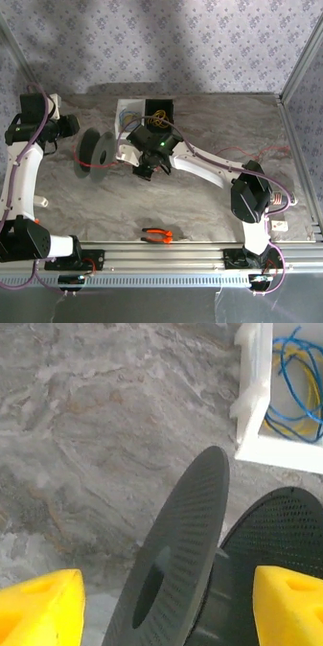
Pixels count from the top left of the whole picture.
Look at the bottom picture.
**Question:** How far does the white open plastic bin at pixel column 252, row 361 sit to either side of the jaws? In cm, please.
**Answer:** 8.7 cm to the right

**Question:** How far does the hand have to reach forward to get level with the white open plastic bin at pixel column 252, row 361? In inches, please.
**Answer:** 12.3 in

